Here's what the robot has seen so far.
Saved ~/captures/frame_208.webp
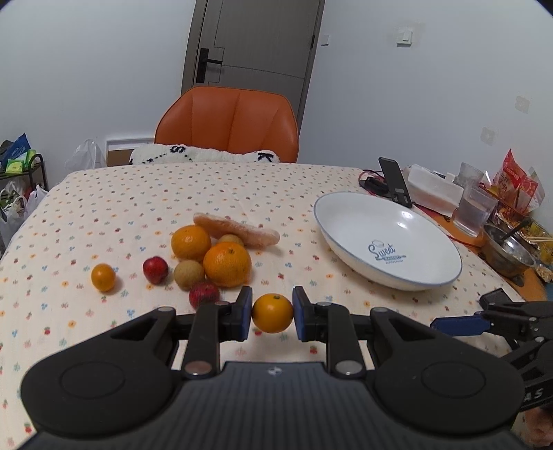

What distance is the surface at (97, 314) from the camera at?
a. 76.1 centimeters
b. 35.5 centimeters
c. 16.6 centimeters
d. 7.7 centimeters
c
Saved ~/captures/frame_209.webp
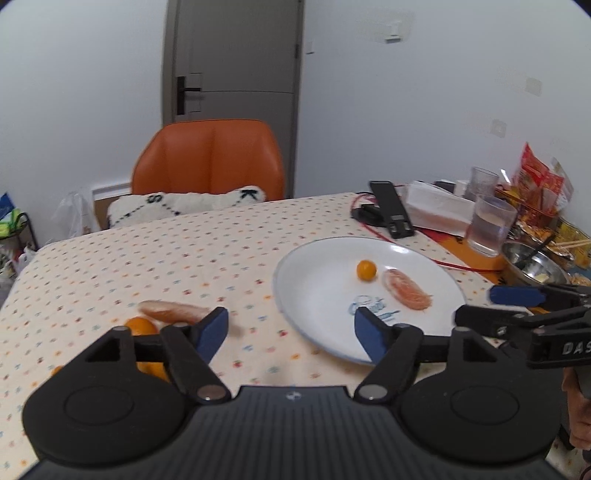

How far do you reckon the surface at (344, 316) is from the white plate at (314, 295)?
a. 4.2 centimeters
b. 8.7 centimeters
a
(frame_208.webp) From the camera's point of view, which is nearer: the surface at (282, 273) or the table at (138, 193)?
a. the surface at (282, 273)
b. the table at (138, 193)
a
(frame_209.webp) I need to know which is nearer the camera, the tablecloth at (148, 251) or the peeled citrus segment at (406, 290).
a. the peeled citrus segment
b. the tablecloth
a
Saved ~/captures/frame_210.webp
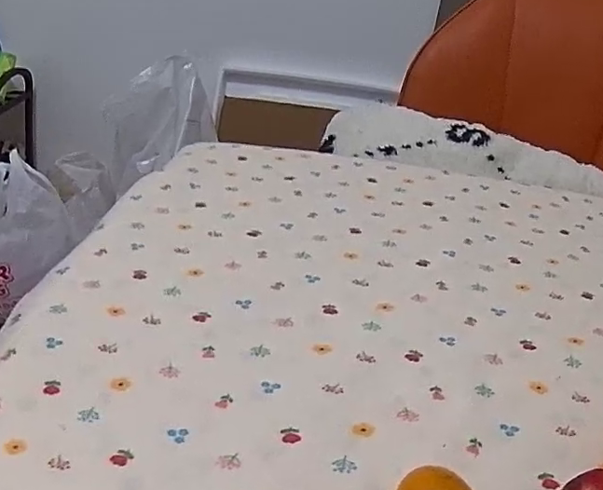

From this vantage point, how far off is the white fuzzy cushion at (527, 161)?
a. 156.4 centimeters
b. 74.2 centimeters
b
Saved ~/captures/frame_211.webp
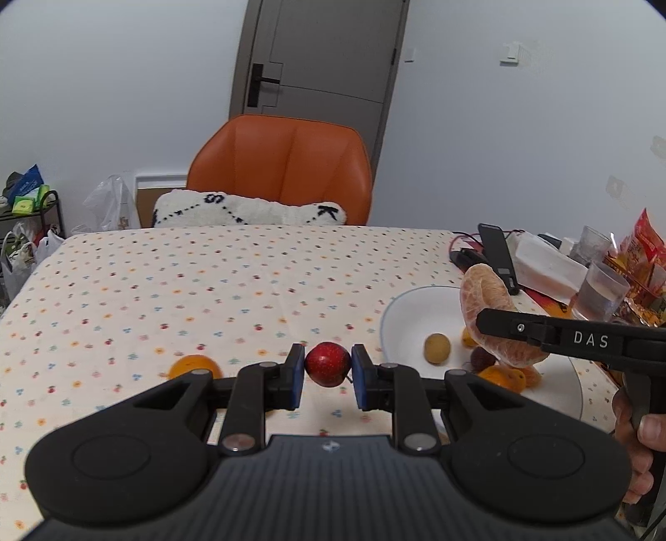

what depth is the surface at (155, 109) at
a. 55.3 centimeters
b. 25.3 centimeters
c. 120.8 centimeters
c
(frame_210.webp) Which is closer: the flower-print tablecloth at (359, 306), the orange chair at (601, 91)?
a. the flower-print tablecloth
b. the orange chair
a
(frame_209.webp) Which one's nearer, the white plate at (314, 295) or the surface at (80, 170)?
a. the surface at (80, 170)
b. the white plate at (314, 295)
b
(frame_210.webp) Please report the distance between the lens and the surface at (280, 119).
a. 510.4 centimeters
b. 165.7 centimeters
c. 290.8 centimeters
b
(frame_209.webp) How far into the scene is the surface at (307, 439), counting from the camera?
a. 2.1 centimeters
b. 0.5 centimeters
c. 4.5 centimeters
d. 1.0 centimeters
c
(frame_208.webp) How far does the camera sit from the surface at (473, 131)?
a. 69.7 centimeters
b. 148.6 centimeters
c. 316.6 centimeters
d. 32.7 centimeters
a
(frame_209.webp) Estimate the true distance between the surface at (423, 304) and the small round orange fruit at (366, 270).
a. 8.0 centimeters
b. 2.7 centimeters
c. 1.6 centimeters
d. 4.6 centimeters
a
